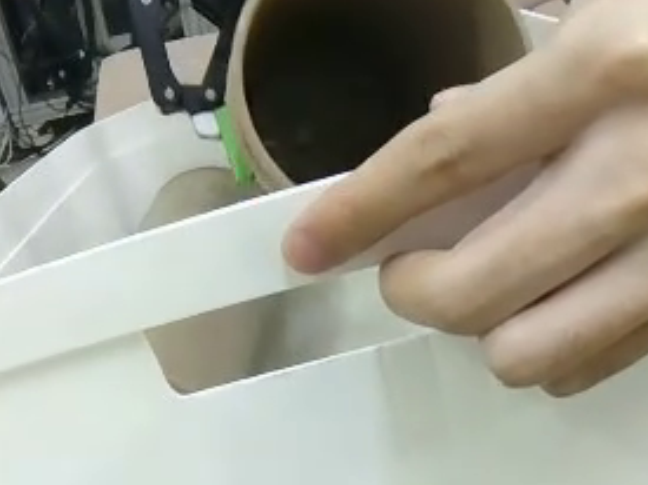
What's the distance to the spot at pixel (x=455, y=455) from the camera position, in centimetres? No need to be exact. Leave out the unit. 25
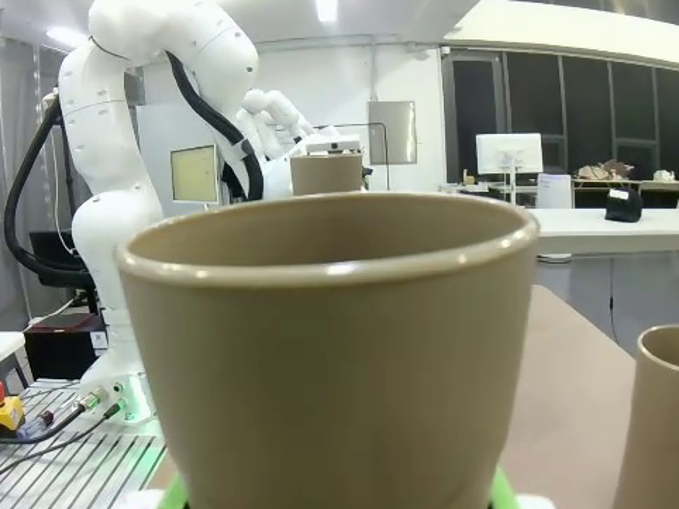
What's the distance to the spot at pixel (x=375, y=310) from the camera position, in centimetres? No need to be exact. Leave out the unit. 6
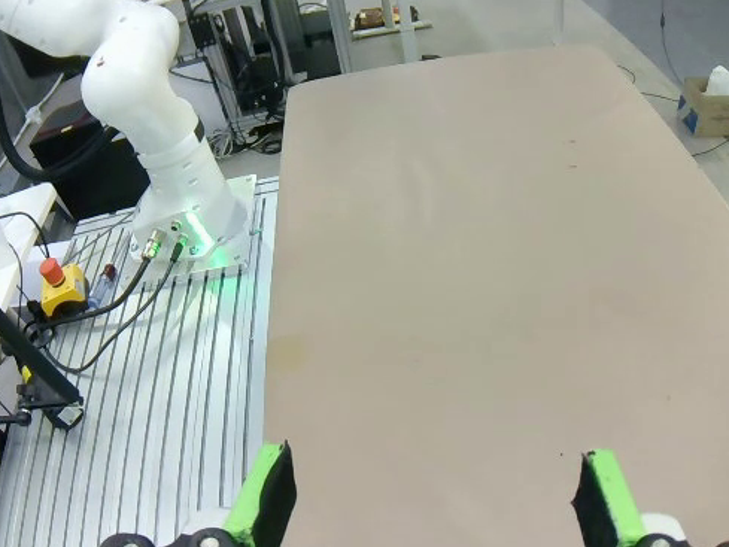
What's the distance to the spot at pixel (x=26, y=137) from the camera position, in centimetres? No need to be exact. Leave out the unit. 353
